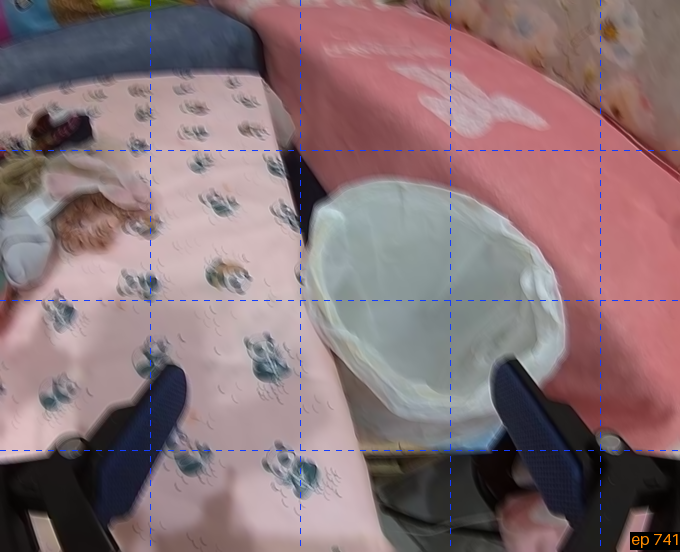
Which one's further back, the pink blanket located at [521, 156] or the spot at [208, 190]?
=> Farther: the pink blanket located at [521, 156]
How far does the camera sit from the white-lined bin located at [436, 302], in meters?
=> Approximately 0.501 meters.
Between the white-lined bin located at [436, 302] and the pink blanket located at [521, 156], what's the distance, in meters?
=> That's roughly 0.241 meters.
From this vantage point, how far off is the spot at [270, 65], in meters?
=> Roughly 0.744 meters from the viewpoint.
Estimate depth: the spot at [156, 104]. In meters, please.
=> I'd estimate 0.446 meters.
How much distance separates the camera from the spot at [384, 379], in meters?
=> About 0.251 meters.
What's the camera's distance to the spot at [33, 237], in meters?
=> The spot at [33, 237] sits about 0.237 meters away.
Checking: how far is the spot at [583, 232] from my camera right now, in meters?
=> Approximately 0.394 meters.
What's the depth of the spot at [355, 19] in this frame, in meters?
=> About 0.751 meters.
